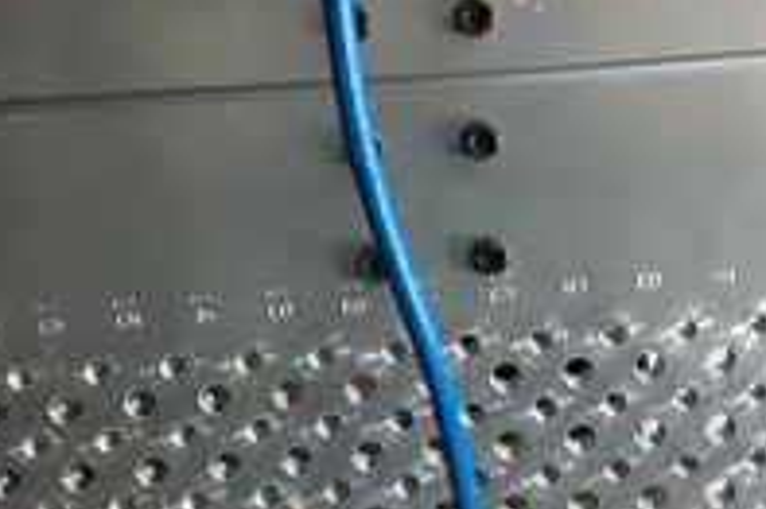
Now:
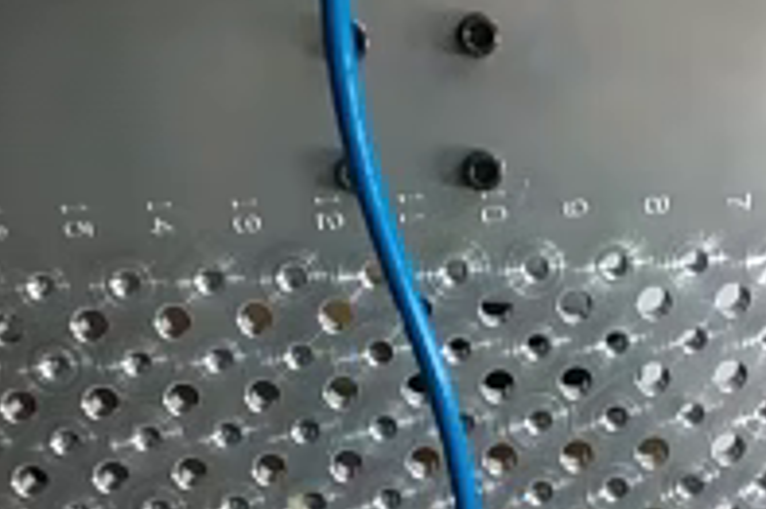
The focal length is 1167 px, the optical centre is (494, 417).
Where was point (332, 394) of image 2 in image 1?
[360, 456]
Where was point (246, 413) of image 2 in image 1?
[284, 476]
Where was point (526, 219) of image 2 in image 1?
[531, 296]
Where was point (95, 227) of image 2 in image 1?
[143, 318]
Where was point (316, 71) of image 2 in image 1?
[337, 173]
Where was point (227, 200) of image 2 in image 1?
[261, 289]
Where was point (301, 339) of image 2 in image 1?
[330, 409]
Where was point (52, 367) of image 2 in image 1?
[108, 441]
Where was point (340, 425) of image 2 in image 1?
[368, 483]
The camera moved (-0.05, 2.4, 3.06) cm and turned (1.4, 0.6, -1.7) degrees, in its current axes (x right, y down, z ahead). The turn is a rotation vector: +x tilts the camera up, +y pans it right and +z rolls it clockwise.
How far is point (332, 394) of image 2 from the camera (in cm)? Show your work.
In image 1: (360, 456)
Lens distortion: small
Corrected for the turn = (360, 456) rotated by (-1.4, -0.6, 1.7) degrees = (346, 480)
Disparity in y = 480 - 394 = 86 px
Pixels from centre = 480 - 417 = 63 px
Depth = (focal length * move down - pixels from centre * move ahead) / disparity = (1167 * 2.4 - 63 * 3.06) / 86 = (2800.8 - 192.78) / 86 = 2608.02 / 86 = 30.3 cm
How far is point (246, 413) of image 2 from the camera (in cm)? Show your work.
In image 1: (284, 476)
Lens distortion: small
Corrected for the turn = (284, 476) rotated by (-1.4, -0.6, 1.7) degrees = (269, 498)
Disparity in y = 498 - 413 = 85 px
Pixels from centre = 498 - 417 = 81 px
Depth = (focal length * move down - pixels from centre * move ahead) / disparity = (1167 * 2.4 - 81 * 3.06) / 85 = (2800.8 - 247.86) / 85 = 2552.94 / 85 = 30.0 cm
